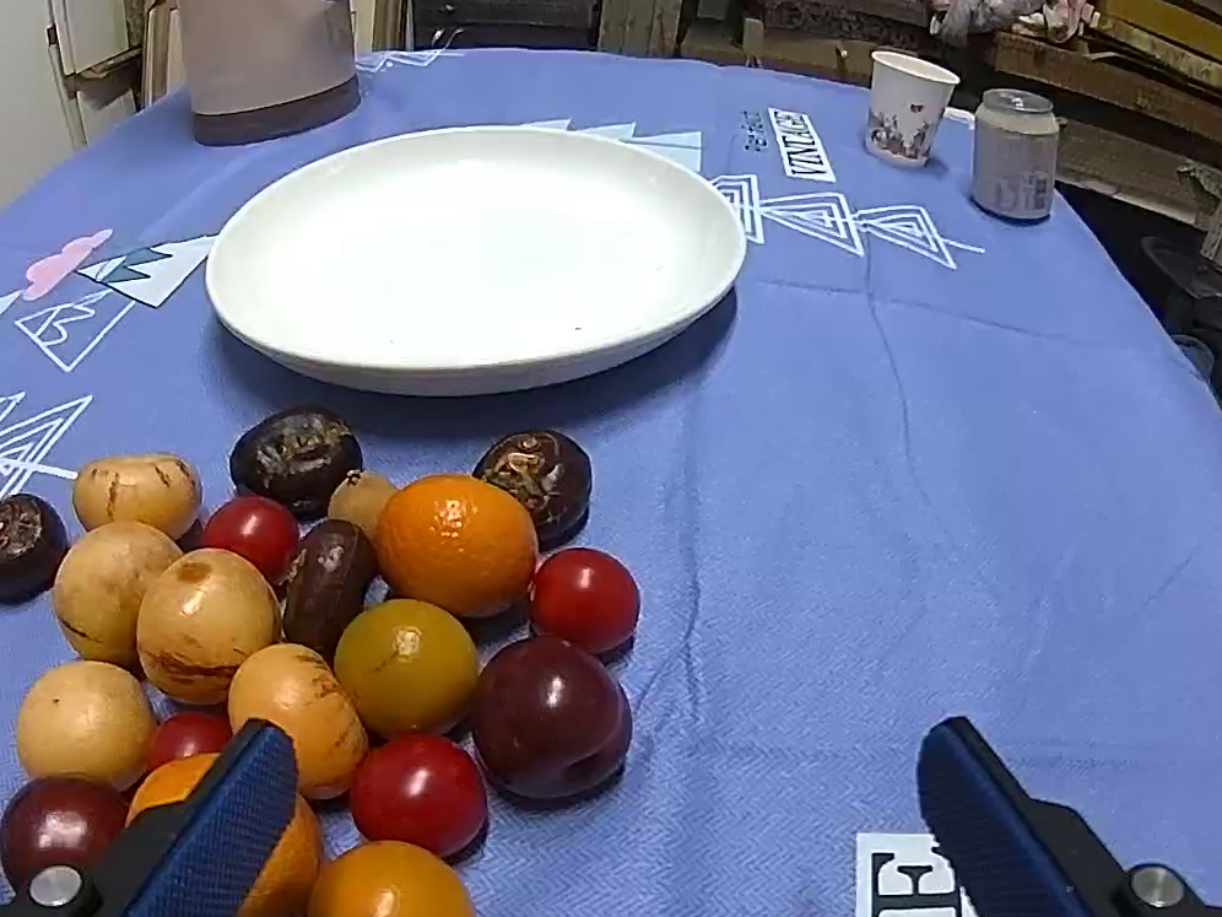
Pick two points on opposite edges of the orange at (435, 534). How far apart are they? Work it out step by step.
Physical span ≈ 4.5 cm
Edge pixels: (382, 515), (532, 571)
Span in pixels = √((532 - 382)² + (571 - 515)²) = 160 px
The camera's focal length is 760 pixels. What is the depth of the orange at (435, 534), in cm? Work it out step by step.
Depth = focal length · physical span / span in pixels = 760 · 4.5 / 160 = 21.4 cm
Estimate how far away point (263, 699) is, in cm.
16.4
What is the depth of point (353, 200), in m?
0.390
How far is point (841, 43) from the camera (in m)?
1.205
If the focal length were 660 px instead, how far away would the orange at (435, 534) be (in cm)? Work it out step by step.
Depth = focal length · physical span / span in pixels = 660 · 4.5 / 160 = 18.6 cm
